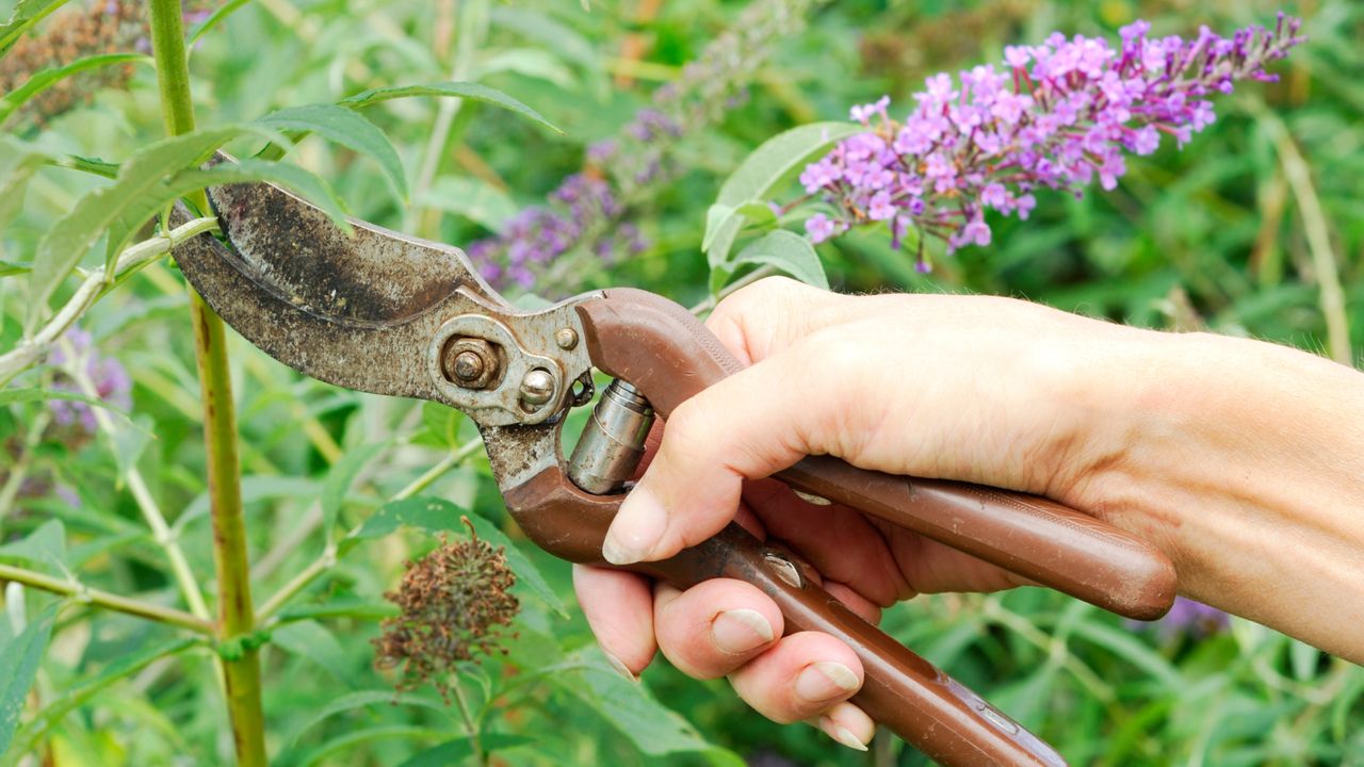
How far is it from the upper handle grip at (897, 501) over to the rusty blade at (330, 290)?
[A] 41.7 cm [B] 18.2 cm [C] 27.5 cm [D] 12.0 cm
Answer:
D
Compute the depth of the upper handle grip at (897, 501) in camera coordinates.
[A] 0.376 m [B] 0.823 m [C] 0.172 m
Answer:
A
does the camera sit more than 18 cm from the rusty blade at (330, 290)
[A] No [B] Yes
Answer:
B
